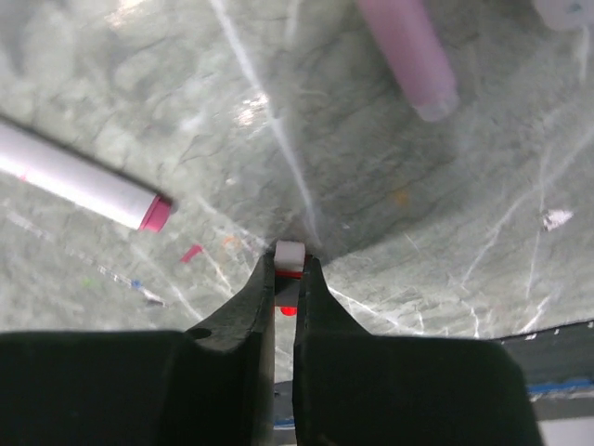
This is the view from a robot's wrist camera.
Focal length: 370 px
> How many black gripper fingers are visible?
There are two black gripper fingers.
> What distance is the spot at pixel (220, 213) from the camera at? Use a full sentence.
Seen from the camera, the spot at pixel (220, 213) lies at a depth of 135 millimetres.
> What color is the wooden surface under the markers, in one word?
Marble-look
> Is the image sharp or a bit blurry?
A bit blurry
